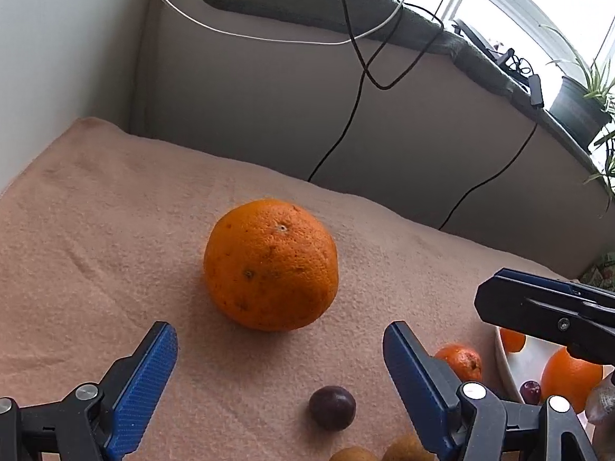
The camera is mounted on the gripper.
The true width of the large orange is 69 mm.
The estimated depth of the large orange from the camera is 148 mm.
From where the picture was taken, the peach towel is about 172 mm away.
